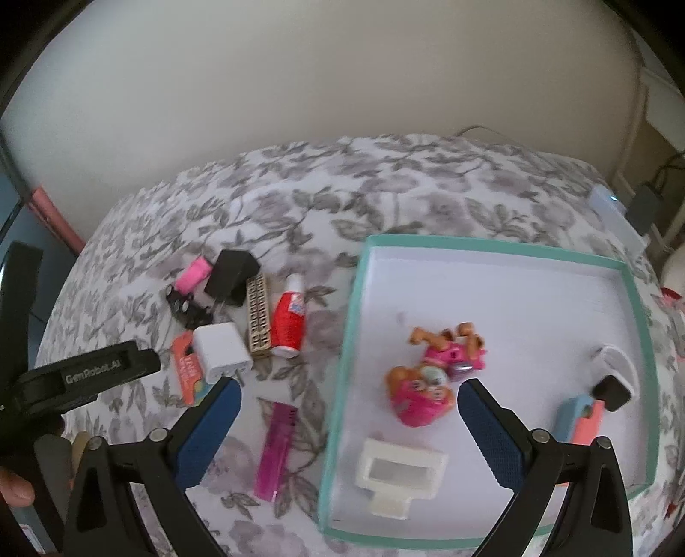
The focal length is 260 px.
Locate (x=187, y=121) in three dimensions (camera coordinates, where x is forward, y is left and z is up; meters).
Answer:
(0.398, 0.352, 0.400)

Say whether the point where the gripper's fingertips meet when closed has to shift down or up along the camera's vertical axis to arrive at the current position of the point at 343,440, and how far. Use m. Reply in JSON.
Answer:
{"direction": "down", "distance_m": 0.062}

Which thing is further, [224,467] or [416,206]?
[416,206]

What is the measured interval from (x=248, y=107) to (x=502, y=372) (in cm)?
56.9

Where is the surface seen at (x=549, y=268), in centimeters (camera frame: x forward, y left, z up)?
(20.0, -19.6, 3.3)

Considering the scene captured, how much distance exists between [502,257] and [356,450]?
20.3 centimetres

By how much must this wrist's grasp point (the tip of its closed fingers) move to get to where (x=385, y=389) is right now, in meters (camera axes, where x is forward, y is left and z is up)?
(0.056, -0.027, -0.027)

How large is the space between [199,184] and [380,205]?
37.3 cm

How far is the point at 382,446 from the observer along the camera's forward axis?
13.8cm

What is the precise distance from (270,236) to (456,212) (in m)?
0.21

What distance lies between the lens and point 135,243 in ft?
1.24

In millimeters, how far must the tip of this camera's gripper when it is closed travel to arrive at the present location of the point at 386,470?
70

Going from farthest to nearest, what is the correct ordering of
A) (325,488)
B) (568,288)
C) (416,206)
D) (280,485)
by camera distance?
(416,206) > (568,288) > (280,485) > (325,488)

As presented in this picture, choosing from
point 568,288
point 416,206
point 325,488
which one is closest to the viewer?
point 325,488

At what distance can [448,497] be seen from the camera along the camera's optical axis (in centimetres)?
13.5

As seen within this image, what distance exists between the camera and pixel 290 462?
169 mm

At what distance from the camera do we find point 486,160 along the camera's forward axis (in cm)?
30.3

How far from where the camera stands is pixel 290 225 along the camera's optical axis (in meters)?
0.29

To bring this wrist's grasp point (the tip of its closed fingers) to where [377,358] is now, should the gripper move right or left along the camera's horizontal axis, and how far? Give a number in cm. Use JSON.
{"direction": "right", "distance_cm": 2.2}

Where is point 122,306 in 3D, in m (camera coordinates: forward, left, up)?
(0.290, 0.338, -0.006)

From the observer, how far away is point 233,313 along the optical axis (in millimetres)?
246

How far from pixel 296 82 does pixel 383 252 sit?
37.4 centimetres

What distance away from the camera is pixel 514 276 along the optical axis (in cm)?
20.8

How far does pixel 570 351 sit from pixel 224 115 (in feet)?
2.14

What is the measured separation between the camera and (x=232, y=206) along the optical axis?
0.34 metres

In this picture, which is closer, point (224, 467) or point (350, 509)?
point (350, 509)
